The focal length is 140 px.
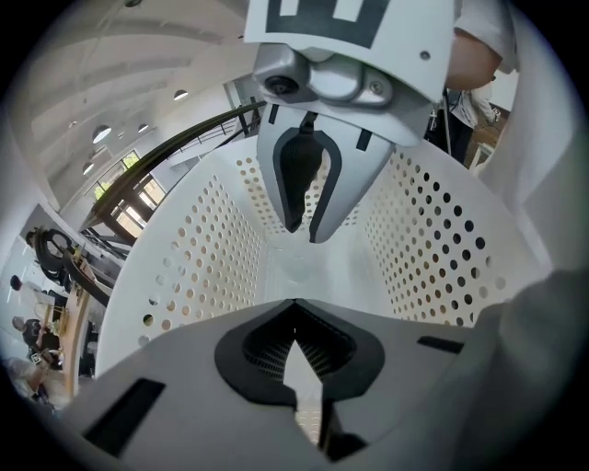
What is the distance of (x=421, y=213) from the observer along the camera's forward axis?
0.392 ft

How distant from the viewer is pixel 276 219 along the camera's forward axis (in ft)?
0.90

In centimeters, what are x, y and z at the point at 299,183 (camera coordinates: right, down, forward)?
(0.6, -4.7, 12.8)

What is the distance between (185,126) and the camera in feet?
11.82

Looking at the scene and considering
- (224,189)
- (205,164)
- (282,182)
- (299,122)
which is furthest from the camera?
(224,189)

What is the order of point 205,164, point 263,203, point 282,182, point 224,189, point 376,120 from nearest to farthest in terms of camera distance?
point 376,120, point 282,182, point 205,164, point 224,189, point 263,203

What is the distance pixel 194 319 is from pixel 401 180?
10.84 inches

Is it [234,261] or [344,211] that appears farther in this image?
[234,261]

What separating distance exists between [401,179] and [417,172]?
0.03 metres

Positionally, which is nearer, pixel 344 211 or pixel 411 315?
pixel 344 211

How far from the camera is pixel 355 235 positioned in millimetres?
282

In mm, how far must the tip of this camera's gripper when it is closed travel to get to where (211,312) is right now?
106

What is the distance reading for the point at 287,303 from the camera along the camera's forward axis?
10.4cm

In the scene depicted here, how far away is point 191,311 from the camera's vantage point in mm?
105

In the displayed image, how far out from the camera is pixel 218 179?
0.586 feet

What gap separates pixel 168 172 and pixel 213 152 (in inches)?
335.28

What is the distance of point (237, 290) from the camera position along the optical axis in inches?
7.39

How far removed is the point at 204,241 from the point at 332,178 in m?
0.15

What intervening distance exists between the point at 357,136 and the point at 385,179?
0.14 metres

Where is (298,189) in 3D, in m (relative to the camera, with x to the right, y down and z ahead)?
(0.005, -0.042, 0.130)

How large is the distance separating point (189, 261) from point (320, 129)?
0.516 feet

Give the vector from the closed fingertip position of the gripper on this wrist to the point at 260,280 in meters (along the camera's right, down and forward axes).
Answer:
(-0.071, 0.040, 0.153)

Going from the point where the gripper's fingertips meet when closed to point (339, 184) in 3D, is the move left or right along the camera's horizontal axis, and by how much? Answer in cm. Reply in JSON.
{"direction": "right", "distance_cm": 2.3}

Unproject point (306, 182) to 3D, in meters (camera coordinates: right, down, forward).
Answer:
(0.014, -0.051, 0.134)

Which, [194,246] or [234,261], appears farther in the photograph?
[234,261]

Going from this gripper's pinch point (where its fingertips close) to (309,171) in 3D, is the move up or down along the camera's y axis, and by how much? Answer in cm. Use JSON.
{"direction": "up", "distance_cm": 11.4}

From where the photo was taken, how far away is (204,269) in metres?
0.14
